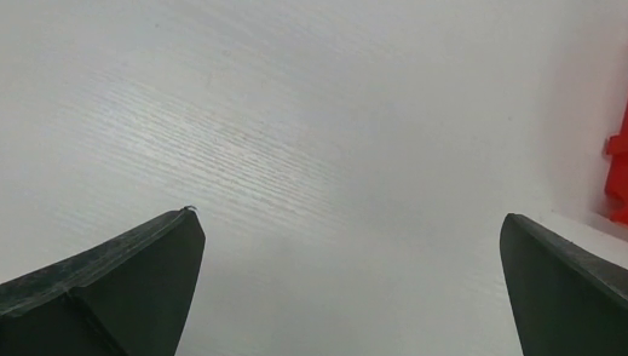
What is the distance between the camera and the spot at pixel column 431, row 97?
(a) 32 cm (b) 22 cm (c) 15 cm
(a) 32 cm
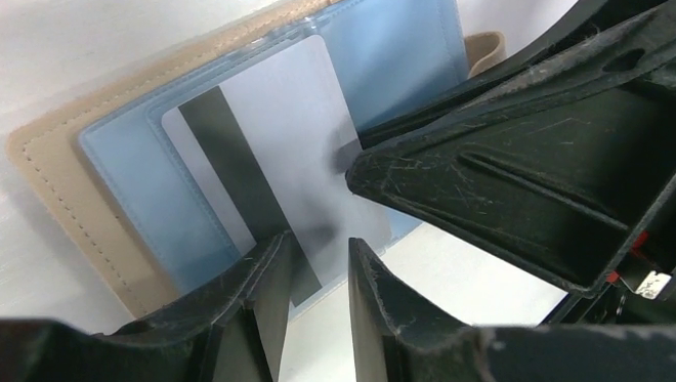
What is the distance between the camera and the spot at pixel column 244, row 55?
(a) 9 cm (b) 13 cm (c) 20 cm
(b) 13 cm
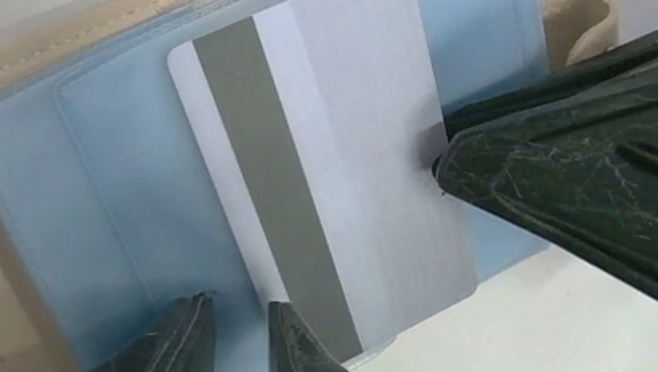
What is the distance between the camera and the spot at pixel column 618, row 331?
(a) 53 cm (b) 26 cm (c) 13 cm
(b) 26 cm
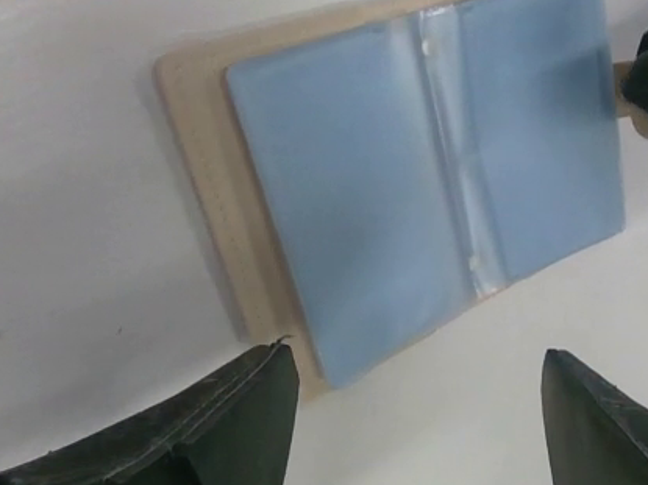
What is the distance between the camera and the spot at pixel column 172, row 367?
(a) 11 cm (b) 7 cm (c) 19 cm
(c) 19 cm
